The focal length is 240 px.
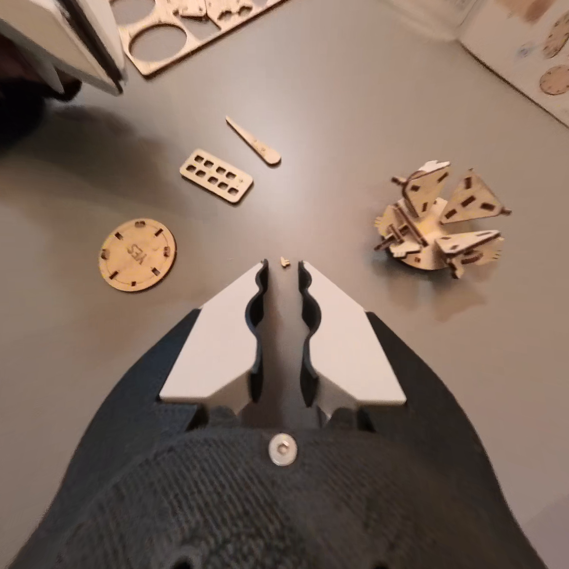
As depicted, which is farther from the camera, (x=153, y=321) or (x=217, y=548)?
(x=153, y=321)

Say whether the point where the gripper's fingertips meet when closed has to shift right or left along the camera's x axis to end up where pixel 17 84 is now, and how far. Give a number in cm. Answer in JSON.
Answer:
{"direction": "left", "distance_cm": 21.7}

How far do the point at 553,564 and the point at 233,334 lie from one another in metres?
0.187

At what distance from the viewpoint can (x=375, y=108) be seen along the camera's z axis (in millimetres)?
186

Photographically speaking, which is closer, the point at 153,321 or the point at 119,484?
the point at 119,484

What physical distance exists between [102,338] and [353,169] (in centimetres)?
20.5

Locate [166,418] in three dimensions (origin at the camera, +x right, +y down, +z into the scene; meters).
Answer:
(-0.029, 0.033, 0.059)

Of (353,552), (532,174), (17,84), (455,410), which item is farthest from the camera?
(17,84)

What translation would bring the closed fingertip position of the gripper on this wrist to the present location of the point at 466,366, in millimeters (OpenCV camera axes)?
(104, 61, -16)

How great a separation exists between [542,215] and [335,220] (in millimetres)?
133

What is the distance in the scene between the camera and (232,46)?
0.697ft

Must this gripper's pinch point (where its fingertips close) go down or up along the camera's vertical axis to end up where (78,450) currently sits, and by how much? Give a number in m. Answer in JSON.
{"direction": "down", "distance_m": 0.051}

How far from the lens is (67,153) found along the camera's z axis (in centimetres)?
19.2

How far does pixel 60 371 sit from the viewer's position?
14.8 cm

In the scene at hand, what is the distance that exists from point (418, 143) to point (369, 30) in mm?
124

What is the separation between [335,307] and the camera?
0.096 metres

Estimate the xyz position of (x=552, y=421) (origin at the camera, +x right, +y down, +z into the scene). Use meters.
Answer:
(0.142, 0.073, 0.127)

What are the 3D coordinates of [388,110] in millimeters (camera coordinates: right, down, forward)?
(80, -135, 185)

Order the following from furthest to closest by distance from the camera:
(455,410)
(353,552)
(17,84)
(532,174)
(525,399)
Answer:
1. (17,84)
2. (532,174)
3. (525,399)
4. (455,410)
5. (353,552)

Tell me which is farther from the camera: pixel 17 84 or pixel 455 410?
pixel 17 84

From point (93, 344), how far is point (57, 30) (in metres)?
0.151

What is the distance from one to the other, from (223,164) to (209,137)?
0.031 metres

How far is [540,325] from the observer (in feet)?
0.457

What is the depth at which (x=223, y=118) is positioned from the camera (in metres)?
0.192

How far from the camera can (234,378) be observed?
0.068 meters

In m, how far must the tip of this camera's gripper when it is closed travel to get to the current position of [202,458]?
0.117

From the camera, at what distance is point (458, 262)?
0.126 metres
